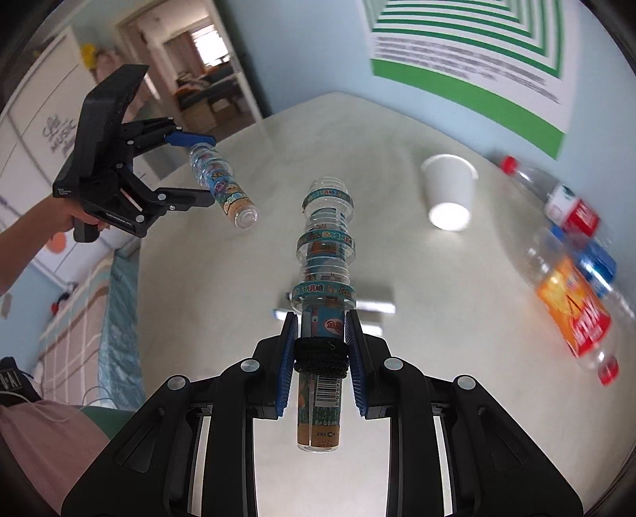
**Question:** Depth of the surface at <359, 103> from the viewer in cm?
**Answer:** 57.2 centimeters.

**Question:** Depth of the surface at <232, 231> from the viewer in cm?
**Answer:** 38.7 centimeters.

**Question:** Depth of the surface at <353, 413> from the viewer in cm?
**Answer:** 20.8 centimeters.

**Question:** Depth of the surface at <249, 319> from the viewer in cm?
**Answer:** 29.0 centimeters.

**Question:** Depth of the surface at <179, 290> from the viewer in cm?
**Answer:** 34.2 centimeters.

